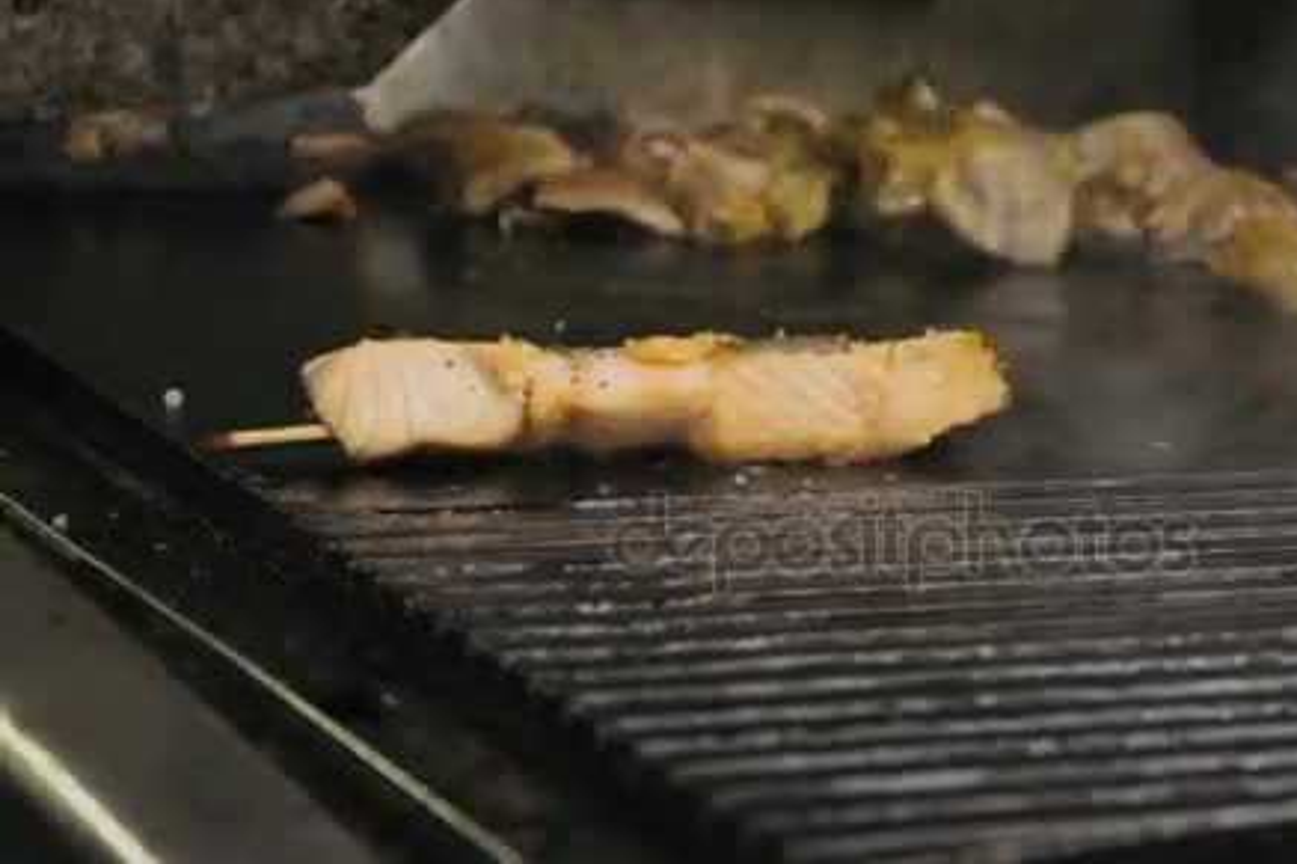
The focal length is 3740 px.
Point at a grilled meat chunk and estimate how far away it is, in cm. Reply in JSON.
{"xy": [660, 393], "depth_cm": 72.7}
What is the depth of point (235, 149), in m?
0.983
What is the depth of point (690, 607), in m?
0.633
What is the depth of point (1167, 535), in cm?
68.9
